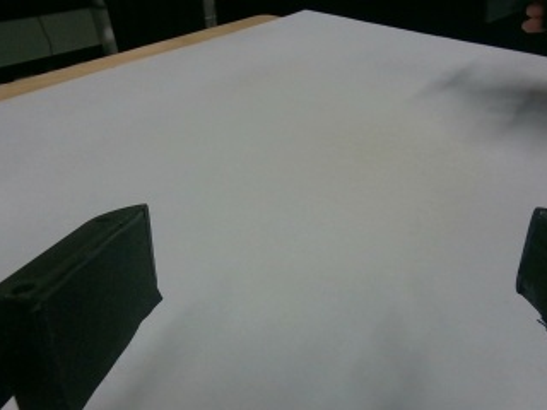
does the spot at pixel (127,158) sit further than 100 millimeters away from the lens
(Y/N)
Y.
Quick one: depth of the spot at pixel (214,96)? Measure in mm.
About 384 millimeters.
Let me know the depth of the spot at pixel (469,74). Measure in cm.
About 43.9 centimeters.
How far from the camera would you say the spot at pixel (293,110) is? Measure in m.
About 0.362 meters.
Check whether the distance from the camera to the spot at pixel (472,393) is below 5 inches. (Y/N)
N.
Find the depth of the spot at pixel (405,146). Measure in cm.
About 30.9 centimeters.
